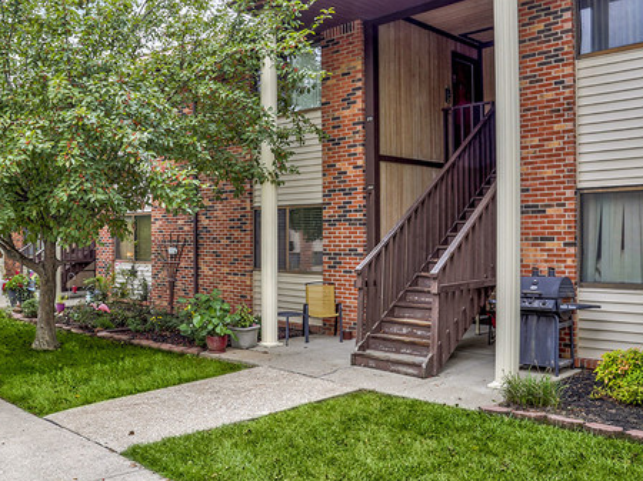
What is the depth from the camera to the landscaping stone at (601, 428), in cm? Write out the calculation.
Opposite edges: (583, 425), (622, 432)
Actual size across the line of sight ≈ 31.9 cm
Size in pixels = √((622 − 583)² + (432 − 425)²) = 40 px
Focal length ≈ 630 px
Distance from the camera = focal length × actual size ÷ size in pixels = 630 × 31.9 ÷ 40 = 502.4 cm
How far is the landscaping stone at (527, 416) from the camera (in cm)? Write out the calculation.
Opposite edges: (513, 414), (546, 417)
Actual size across the line of sight ≈ 29.0 cm
Size in pixels = √((546 − 513)² + (417 − 414)²) = 33 px
Distance from the camera = focal length × actual size ÷ size in pixels = 630 × 29.0 ÷ 33 = 553.6 cm
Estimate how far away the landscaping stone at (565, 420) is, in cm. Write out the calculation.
Opposite edges: (546, 418), (583, 425)
Actual size across the line of sight ≈ 31.5 cm
Size in pixels = √((583 − 546)² + (425 − 418)²) = 38 px
Distance from the camera = focal length × actual size ÷ size in pixels = 630 × 31.5 ÷ 38 = 522.2 cm
